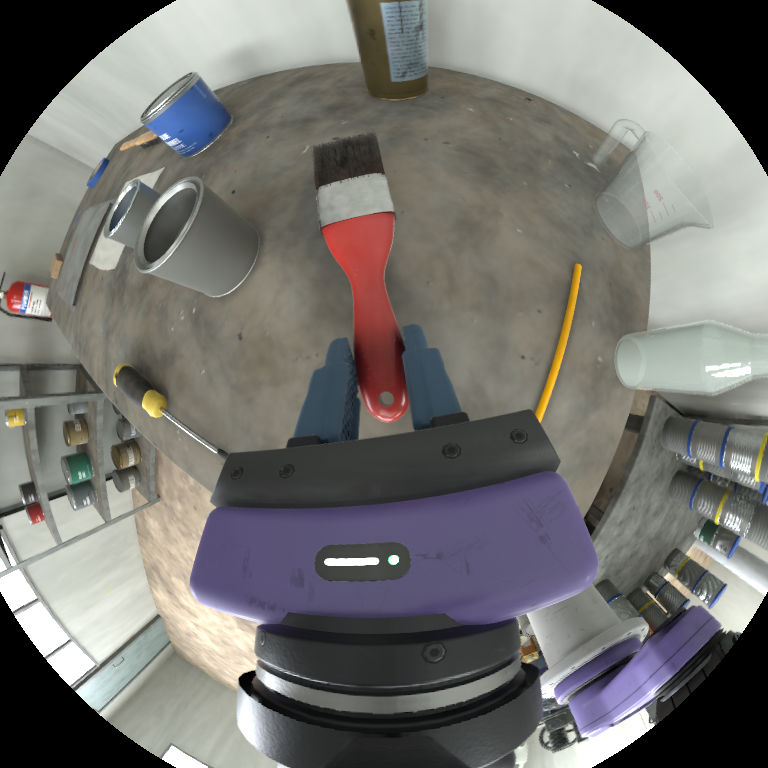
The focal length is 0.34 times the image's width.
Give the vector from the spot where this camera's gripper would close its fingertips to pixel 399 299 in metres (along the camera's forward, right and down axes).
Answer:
(0.044, 0.015, -0.047)

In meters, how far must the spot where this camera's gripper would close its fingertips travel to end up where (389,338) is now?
0.011

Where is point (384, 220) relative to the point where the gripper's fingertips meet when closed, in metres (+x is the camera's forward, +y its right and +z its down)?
(-0.009, 0.003, -0.084)

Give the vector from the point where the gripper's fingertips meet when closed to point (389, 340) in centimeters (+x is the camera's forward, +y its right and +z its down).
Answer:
(-0.7, 0.6, -0.6)

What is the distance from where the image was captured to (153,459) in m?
1.213

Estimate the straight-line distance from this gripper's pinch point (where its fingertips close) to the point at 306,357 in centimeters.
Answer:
8.0

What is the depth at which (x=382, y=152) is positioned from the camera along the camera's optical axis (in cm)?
19.1

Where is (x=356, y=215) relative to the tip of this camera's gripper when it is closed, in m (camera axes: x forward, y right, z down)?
(-0.009, -0.015, -0.088)

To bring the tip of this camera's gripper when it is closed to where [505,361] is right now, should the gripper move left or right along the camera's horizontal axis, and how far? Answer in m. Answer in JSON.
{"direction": "right", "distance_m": 0.097}

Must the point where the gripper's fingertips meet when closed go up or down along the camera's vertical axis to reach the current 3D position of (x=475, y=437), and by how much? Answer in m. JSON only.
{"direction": "down", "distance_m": 0.032}

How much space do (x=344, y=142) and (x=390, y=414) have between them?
211mm

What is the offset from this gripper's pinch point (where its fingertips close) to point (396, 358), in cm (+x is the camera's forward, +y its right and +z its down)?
(-0.7, 1.0, 0.5)

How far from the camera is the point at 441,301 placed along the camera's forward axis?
0.192 meters

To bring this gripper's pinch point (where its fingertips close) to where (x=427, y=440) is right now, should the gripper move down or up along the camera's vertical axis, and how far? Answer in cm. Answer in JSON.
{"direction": "down", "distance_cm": 3.3}

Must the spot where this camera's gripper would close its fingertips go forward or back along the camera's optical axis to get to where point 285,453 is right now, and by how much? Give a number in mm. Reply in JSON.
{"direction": "back", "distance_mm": 82}

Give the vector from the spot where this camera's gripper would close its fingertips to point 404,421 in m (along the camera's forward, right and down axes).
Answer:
(0.046, 0.018, 0.047)

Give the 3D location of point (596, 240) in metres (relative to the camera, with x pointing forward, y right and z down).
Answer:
(0.172, 0.210, -0.142)

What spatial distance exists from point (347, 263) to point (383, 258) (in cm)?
2.2

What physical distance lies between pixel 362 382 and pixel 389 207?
113 millimetres

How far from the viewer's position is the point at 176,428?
226mm
